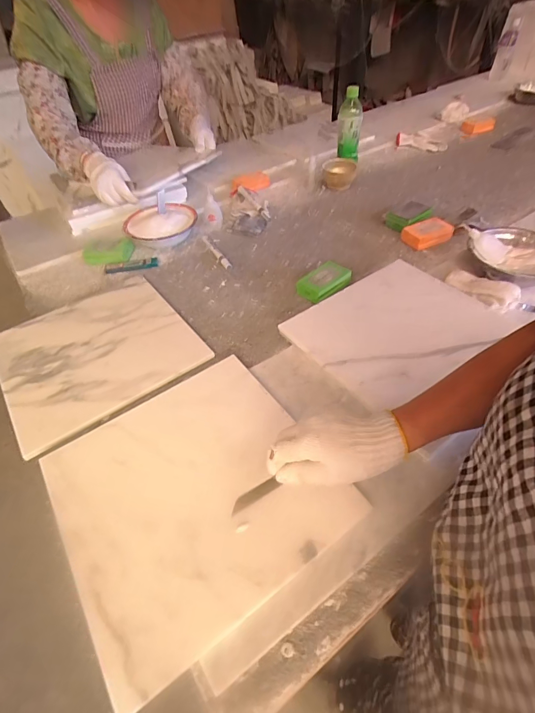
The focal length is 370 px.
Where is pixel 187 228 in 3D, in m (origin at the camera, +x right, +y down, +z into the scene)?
(-0.182, -0.289, 0.837)

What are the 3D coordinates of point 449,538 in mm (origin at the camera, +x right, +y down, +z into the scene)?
(135, 135, 274)

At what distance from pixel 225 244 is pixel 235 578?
2.234 ft

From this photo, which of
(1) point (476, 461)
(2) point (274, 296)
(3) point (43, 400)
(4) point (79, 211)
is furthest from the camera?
(4) point (79, 211)

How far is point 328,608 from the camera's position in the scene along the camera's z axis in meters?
0.370

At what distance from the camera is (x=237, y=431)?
1.649ft

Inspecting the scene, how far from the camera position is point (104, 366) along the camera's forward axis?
600 mm

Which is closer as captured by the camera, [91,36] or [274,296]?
[274,296]

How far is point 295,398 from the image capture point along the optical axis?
1.753 ft

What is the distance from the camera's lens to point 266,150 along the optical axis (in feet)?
4.040

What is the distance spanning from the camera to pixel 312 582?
379 millimetres

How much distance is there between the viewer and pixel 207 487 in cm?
45.1

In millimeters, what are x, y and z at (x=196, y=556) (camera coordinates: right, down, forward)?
(-76, 213, 394)

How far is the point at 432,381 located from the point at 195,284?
47.3 centimetres

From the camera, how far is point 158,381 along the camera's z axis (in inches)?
22.75

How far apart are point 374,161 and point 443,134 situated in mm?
329

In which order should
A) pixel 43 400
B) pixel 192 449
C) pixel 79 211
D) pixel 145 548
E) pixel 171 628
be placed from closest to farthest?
1. pixel 171 628
2. pixel 145 548
3. pixel 192 449
4. pixel 43 400
5. pixel 79 211

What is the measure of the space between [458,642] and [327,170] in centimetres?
105.3

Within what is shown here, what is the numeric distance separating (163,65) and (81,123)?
29.8cm

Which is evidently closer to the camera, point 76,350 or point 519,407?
point 519,407

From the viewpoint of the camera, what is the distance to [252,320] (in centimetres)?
67.4

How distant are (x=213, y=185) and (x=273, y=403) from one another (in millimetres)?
795

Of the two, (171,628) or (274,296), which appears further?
(274,296)
